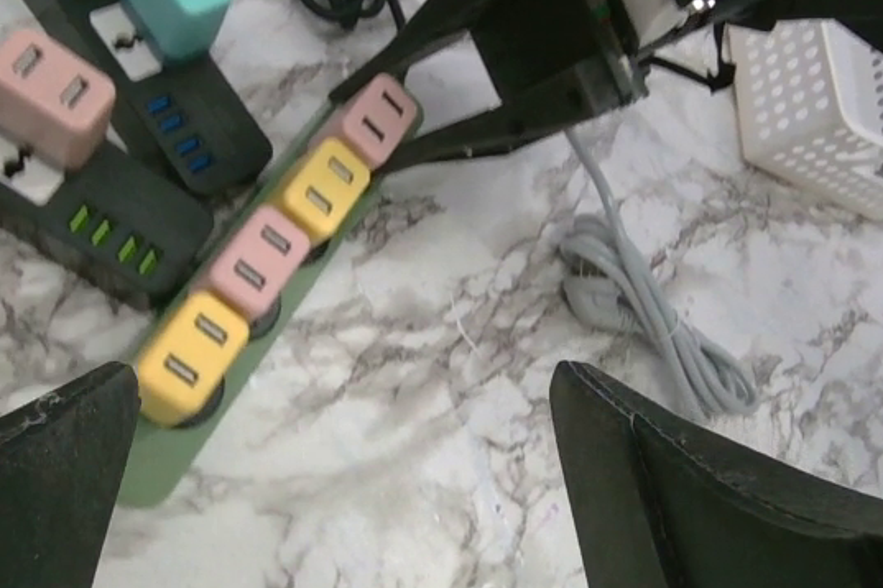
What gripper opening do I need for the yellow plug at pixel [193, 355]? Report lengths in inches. 1.2 inches
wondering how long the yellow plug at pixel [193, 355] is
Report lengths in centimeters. 4.9 centimeters
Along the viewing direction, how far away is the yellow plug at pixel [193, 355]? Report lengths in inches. 9.9 inches
